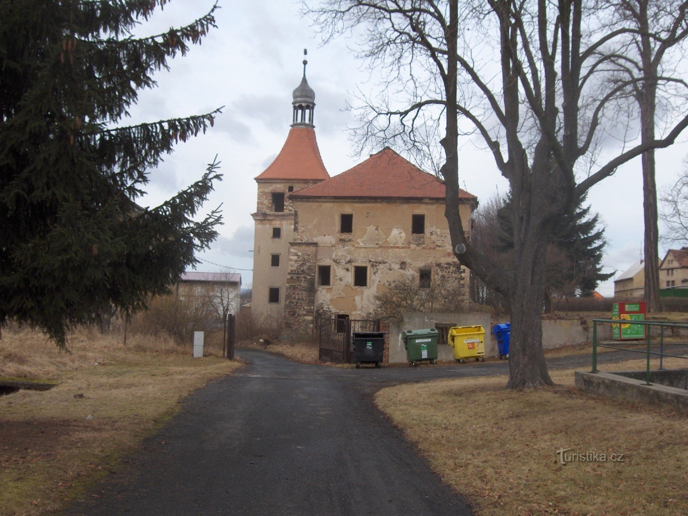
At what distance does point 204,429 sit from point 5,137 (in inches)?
186

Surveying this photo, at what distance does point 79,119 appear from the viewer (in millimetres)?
6645

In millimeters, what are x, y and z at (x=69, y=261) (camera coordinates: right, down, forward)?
(-2813, 37, 6344)

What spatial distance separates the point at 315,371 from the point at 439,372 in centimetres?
429

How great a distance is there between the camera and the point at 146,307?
324 inches

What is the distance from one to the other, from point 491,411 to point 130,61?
7.19m

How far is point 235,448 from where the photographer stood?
25.7ft

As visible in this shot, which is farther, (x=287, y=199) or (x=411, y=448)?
(x=287, y=199)

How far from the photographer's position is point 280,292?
4962 cm

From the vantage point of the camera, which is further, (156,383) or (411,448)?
(156,383)

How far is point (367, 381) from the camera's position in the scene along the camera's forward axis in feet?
54.6

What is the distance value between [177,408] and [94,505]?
564 centimetres

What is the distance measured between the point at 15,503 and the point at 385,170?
1394 inches

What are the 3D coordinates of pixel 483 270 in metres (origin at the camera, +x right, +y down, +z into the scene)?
(2.62, 0.24, 11.60)

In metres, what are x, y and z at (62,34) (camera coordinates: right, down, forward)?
(-3.42, -2.72, 7.53)

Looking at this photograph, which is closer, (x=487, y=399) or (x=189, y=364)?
(x=487, y=399)

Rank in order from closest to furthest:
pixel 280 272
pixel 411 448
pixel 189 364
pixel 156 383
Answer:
pixel 411 448
pixel 156 383
pixel 189 364
pixel 280 272

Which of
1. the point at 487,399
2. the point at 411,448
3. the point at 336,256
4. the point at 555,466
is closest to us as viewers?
the point at 555,466

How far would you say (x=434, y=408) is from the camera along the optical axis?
34.7ft

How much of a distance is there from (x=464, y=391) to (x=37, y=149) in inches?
329

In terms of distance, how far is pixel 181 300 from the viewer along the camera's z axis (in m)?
28.4

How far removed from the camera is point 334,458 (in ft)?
24.1

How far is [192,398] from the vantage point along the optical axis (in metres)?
12.1
